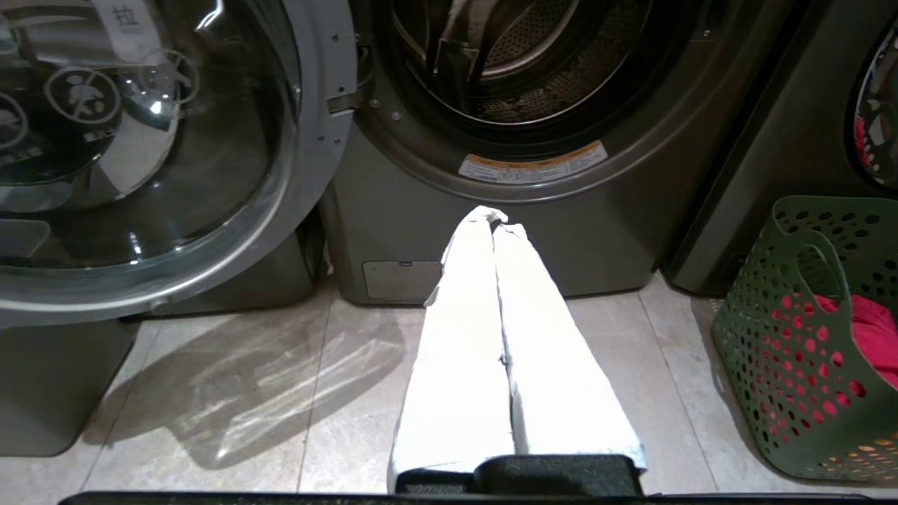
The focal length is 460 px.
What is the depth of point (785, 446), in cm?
68.6
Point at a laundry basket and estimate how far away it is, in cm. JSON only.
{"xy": [818, 402], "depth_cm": 61.1}
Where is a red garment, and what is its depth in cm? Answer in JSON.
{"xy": [874, 330], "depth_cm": 67.2}
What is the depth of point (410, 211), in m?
0.757
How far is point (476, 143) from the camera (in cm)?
71.7
